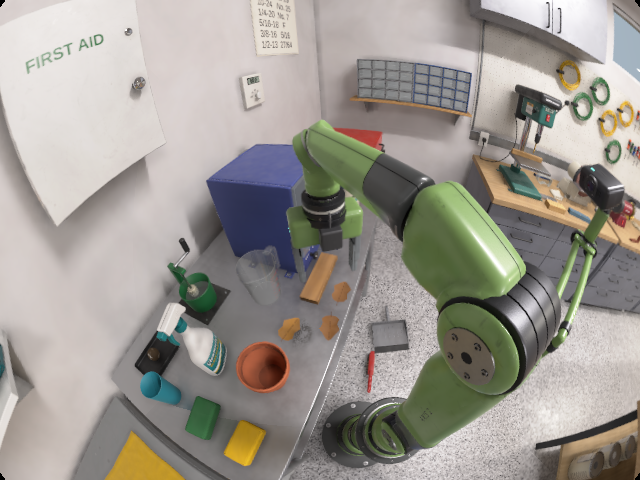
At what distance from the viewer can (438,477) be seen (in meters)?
0.741

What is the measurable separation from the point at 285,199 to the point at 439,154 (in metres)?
1.647

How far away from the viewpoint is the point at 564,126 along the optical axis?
3.305 ft

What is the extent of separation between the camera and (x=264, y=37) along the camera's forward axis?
2.931 ft

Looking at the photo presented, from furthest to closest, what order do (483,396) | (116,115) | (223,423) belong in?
1. (223,423)
2. (116,115)
3. (483,396)

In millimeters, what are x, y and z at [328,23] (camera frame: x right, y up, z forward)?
(64, 1630, 1272)

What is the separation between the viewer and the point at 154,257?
69.2 cm

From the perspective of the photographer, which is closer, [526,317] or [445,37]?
[526,317]

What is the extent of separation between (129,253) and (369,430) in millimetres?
823

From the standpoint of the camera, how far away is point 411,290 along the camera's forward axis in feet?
5.779

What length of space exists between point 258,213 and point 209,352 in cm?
40.8

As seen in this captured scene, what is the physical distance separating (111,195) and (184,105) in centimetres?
40.3

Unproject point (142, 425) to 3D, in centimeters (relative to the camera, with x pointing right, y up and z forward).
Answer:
(-55.5, -58.0, 43.2)

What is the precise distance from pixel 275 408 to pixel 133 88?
2.794ft

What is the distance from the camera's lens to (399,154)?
1.845 metres

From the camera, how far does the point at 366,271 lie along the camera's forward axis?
5.040ft

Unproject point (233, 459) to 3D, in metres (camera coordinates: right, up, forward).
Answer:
(-0.197, -0.499, 0.353)

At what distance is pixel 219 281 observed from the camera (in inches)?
31.62

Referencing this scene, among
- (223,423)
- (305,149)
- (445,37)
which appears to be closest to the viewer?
(305,149)

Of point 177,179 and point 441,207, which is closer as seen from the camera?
point 441,207

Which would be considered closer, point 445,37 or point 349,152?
point 349,152

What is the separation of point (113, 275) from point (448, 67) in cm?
216.8

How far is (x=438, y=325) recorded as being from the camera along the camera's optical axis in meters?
0.129
